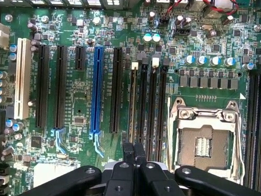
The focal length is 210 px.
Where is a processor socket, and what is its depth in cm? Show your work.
Location: (206, 146)
Edges: (176, 142), (239, 139)
Span in pixels = sqrt((239 - 176)**2 + (142 - 139)**2) = 63 px
Physical span ~ 6.7 cm
Depth = focal length * physical span / span in pixels = 210 * 6.7 / 63 = 22.3 cm
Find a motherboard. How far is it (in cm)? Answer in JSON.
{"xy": [79, 108], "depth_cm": 23.0}
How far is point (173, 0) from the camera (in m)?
0.215
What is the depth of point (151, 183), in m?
0.092
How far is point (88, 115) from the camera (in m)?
0.229
